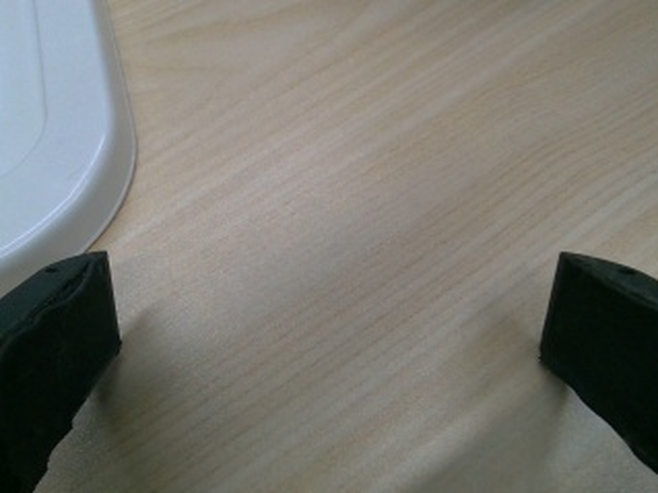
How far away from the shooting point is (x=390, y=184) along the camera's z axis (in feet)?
0.391

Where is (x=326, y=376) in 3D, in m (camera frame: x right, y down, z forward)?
(-0.001, 0.028, 0.097)

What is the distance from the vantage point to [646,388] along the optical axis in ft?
0.227

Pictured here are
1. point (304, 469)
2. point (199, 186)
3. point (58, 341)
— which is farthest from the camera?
point (199, 186)

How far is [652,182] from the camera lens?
12.6 cm

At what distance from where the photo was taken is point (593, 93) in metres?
0.138

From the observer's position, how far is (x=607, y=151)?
0.423 feet

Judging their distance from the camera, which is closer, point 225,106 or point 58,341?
point 58,341

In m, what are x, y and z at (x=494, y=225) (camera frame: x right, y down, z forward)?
(0.041, -0.005, 0.116)

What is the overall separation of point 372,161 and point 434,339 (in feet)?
0.161

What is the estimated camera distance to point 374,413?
0.094 m

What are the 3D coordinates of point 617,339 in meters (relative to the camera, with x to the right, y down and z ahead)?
(0.044, 0.014, 0.073)

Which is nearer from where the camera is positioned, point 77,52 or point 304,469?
point 304,469

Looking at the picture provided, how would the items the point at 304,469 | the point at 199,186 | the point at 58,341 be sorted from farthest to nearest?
1. the point at 199,186
2. the point at 304,469
3. the point at 58,341

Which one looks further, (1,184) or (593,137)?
(593,137)

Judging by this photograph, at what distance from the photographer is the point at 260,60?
0.135 m

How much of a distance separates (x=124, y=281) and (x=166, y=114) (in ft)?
0.168

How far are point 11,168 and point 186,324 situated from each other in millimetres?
59

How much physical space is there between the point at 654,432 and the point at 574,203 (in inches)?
2.61

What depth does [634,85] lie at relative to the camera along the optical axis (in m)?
0.141

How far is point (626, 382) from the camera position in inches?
2.85

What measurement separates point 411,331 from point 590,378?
3.5 cm

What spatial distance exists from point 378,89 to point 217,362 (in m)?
0.089
